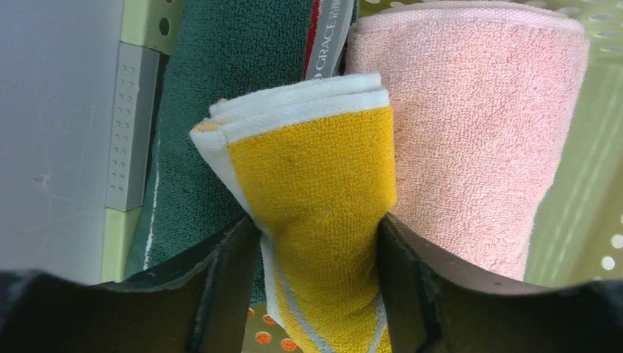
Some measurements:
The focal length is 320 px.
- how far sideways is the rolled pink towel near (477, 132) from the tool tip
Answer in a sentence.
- The sideways correction needed to align the end effector with the rolled pink towel near (477, 132) is 0.067 metres to the right.
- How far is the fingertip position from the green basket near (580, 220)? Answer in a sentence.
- The distance from the fingertips to the green basket near (580, 220) is 0.182 metres.
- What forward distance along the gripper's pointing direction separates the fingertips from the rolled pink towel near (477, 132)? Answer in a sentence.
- The axial distance from the jaws to the rolled pink towel near (477, 132) is 0.017 metres.
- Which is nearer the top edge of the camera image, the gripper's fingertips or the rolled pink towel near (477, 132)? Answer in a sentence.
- The rolled pink towel near (477, 132) is closer to the top edge than the gripper's fingertips.
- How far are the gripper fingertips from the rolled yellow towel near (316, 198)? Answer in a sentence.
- Distance from the claw tips to the rolled yellow towel near (316, 198) is estimated at 0.043 metres.
